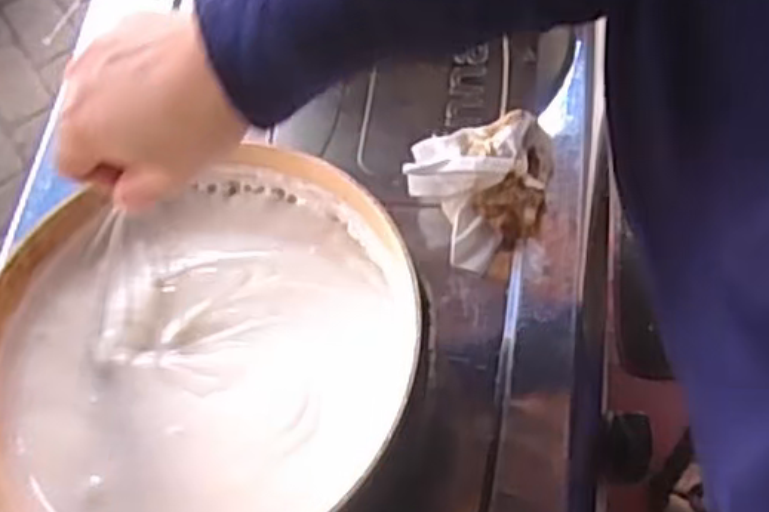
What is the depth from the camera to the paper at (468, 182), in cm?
60.0
